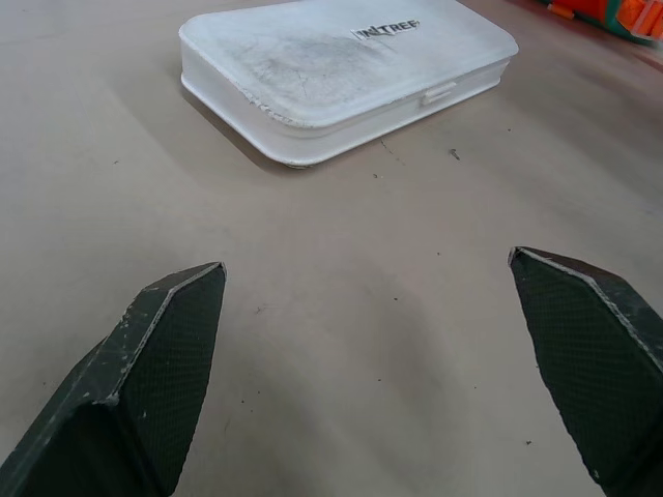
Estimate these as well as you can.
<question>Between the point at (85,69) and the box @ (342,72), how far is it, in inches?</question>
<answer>about 5.0 in</answer>
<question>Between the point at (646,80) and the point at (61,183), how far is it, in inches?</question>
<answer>about 17.5 in</answer>
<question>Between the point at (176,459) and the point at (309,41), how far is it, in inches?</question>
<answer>about 7.3 in</answer>
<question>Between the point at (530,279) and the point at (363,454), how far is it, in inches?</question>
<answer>about 2.6 in</answer>
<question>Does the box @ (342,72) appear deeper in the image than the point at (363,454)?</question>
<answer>yep</answer>
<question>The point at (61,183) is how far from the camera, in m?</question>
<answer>about 0.152 m</answer>
